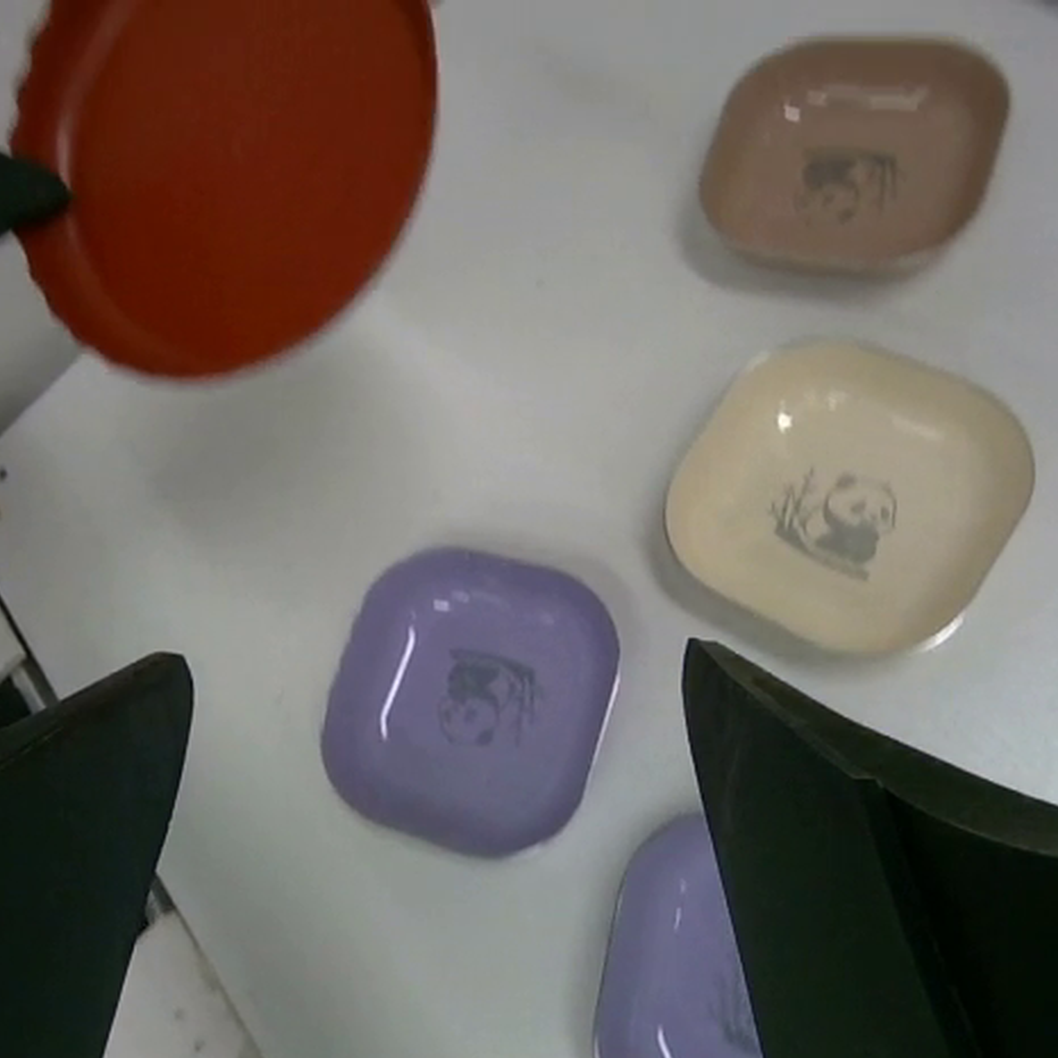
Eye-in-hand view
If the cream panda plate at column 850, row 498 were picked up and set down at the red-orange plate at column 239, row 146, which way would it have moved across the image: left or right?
left

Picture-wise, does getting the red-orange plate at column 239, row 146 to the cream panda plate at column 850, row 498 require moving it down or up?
down

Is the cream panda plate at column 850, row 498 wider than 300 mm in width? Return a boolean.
False

